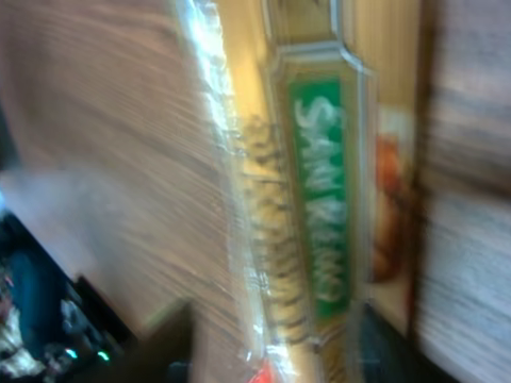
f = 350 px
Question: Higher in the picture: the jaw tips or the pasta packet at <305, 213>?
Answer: The pasta packet at <305, 213>

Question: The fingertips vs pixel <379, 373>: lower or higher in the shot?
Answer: Higher

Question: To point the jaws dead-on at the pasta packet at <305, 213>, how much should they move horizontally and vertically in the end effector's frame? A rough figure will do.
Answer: Right by 0in, then up by 1in

